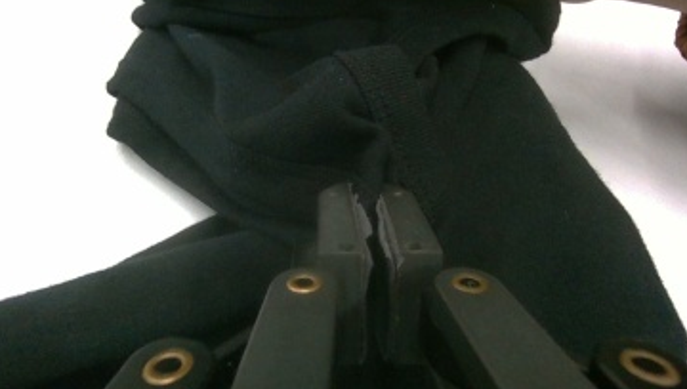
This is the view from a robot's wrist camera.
distance from camera to the garment at (319, 119), in metres? Roughly is fine.
Answer: Around 0.11 m.
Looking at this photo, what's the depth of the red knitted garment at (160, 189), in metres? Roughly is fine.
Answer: No red knitted garment visible.
How far from the camera would you say the spot at pixel (105, 311) is, in metres? Roughly is fine.
Answer: Around 0.09 m.
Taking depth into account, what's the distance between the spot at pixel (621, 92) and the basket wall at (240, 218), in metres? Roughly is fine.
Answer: Not in the image.
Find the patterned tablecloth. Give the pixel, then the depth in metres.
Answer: Not visible.
